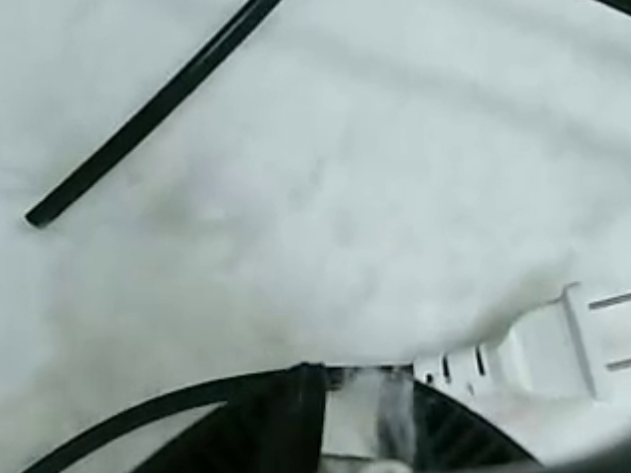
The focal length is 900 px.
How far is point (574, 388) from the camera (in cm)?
18.2
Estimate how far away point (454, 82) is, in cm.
22.9
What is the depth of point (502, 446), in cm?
12.0
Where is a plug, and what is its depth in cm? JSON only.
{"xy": [588, 340], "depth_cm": 18.0}
